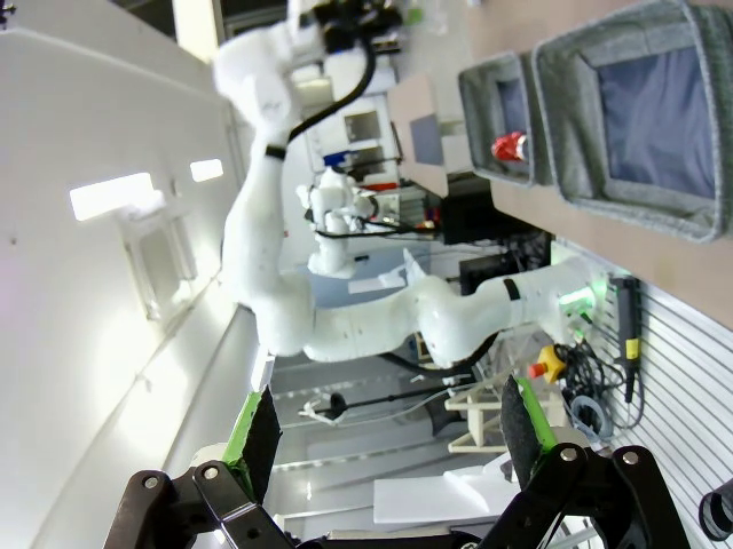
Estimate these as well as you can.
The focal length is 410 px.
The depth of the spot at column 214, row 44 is 4.74 m.
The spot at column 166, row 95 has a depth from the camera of 3.35 m.
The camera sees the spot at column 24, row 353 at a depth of 1.33 m.
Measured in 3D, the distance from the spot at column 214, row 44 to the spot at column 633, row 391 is 5.90 m.
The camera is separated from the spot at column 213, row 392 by 3.30 m.
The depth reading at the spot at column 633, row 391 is 0.71 m.
